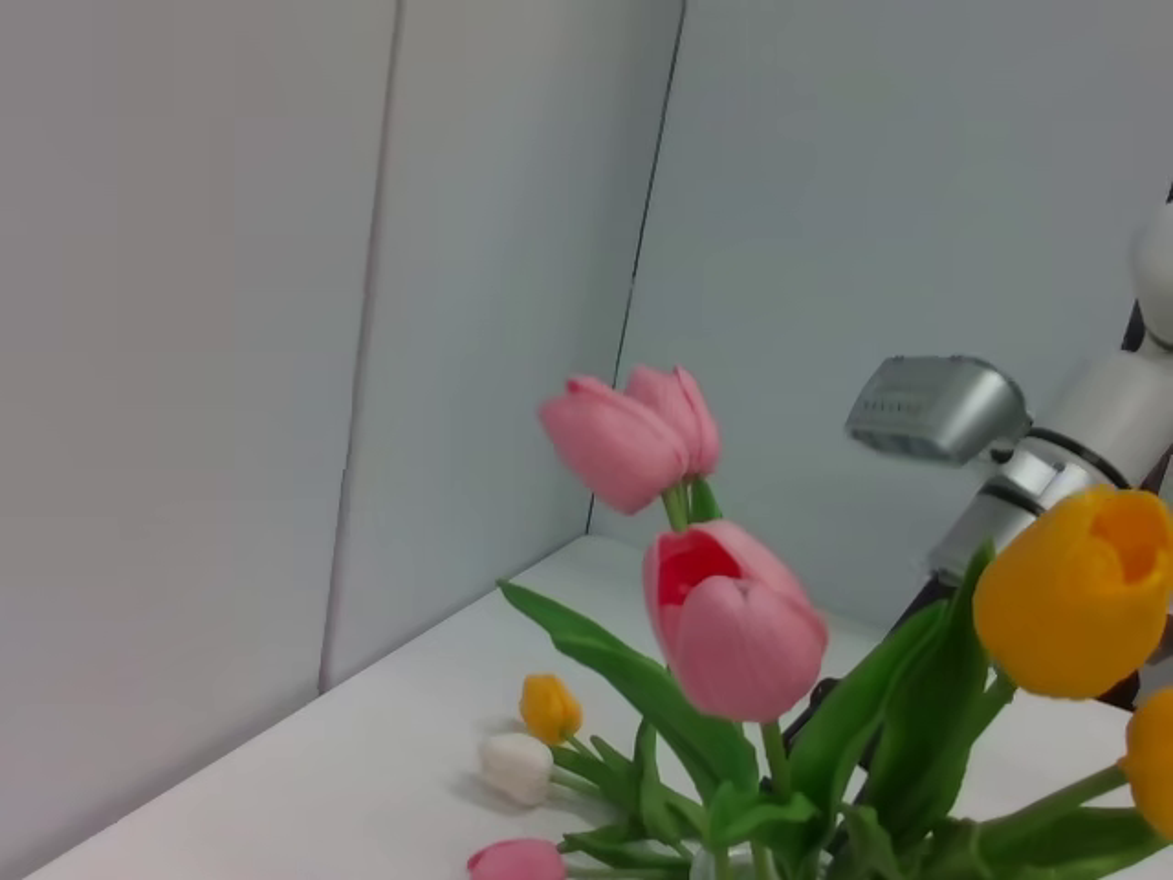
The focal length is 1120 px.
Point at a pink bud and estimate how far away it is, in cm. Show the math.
Position in the image: (739, 627)
Endpoints: (677, 534), (786, 710)
Apparent size = √((786 − 677)² + (710 − 534)²) = 207 px
True size ≈ 4.2 cm
Depth = focal length × true size / apparent size = 1120 × 4.2 / 207 = 22.7 cm
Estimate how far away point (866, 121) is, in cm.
94.8
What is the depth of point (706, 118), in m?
1.009
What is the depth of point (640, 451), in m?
0.334
